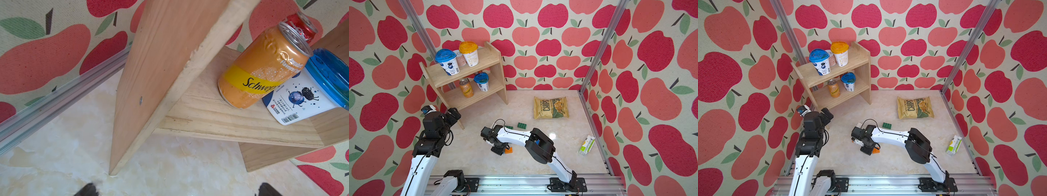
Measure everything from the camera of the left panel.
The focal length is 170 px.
The red can @ (302, 25): how far above or below the gripper axis, as the wrist camera sees it?

0.055 m up.

Is the red can @ (302, 25) beyond where the jaws end up after a 0.5 m advance along their pointing direction? Write 1 for yes and 0 for no.

0

Relative to the TCP, is the red can @ (302, 25) off to the right? Write 1 for yes and 0 for no.

1

sideways + vertical offset from gripper axis to the orange can @ (262, 70)

0.105 m to the right, 0.018 m up.

How far is the blue-lidded cup @ (311, 93) beyond where the jaws currently end, along the gripper axis?

0.166 m.

Measured only along the gripper's pointing direction, how far away from the fingertips is the orange can @ (262, 70)?

0.140 m.

